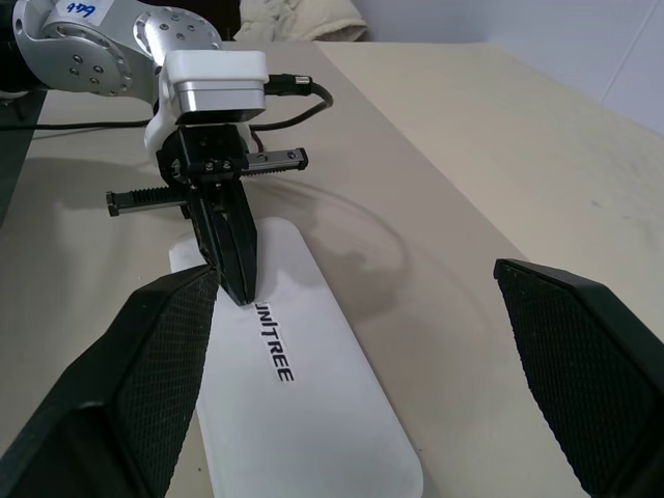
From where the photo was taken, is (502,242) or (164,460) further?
(502,242)

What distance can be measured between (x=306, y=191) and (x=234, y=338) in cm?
16.2

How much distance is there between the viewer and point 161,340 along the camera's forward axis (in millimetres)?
68

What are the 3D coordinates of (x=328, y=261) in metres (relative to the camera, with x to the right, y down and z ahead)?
(0.001, 0.009, 0.286)

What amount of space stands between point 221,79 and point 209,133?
39 mm

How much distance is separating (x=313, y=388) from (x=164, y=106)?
171 millimetres

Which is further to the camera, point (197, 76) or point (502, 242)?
point (502, 242)

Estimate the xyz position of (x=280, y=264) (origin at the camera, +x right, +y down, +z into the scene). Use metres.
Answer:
(-0.031, 0.010, 0.274)

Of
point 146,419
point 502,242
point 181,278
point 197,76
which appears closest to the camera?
point 146,419

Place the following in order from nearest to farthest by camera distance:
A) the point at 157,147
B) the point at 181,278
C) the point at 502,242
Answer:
the point at 181,278, the point at 157,147, the point at 502,242

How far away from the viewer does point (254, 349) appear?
22.6 centimetres

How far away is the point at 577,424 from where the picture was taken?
7.0 cm

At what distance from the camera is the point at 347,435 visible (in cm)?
19.6

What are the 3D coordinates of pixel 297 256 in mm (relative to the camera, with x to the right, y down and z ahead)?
(-20, 6, 280)

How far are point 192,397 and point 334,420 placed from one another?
13.4cm

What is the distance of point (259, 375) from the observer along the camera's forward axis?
214 millimetres

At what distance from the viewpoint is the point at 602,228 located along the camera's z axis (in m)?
0.364

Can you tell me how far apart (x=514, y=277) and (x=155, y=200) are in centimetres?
21.3

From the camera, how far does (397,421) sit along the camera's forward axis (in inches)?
7.83

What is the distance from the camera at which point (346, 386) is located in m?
0.212

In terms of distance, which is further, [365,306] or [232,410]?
[365,306]

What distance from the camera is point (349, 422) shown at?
0.657 feet

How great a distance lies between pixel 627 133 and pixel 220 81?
0.572 meters
